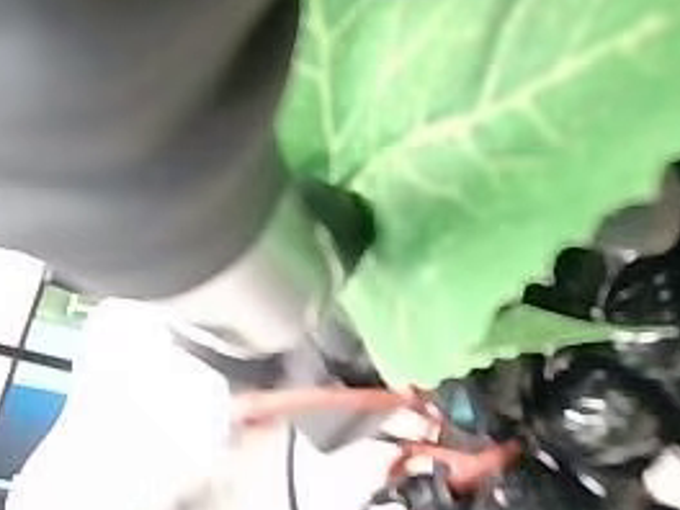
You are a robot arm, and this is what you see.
Query: Which is at less depth: the spot at <258, 397> or the spot at <287, 222>?
Result: spot at <287, 222>
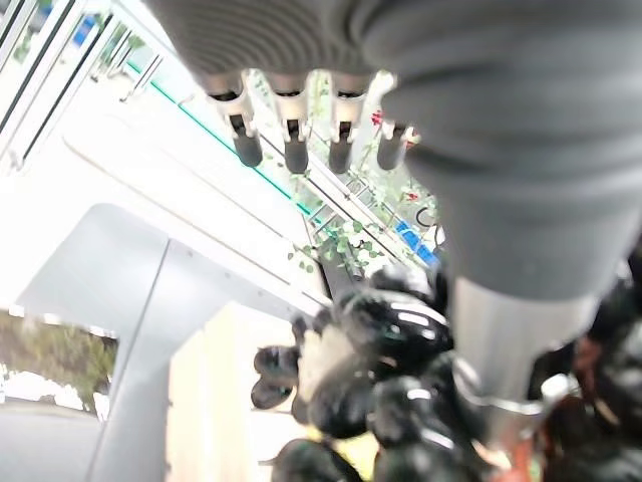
Query: Which is at less depth: the spot at <294, 141> or the spot at <305, 81>?
Result: spot at <305, 81>
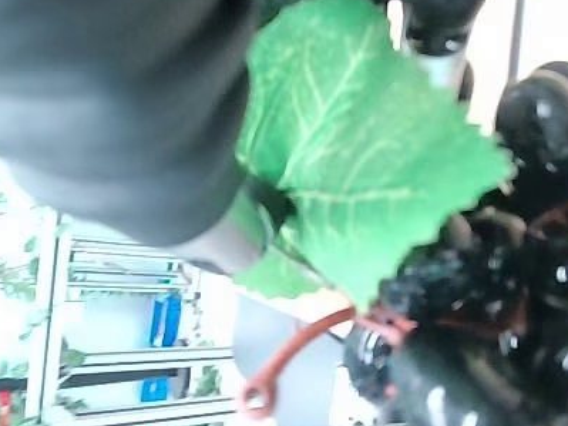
Query: Which is at less depth: the spot at <444, 22> or the spot at <143, 191>?
Result: spot at <143, 191>
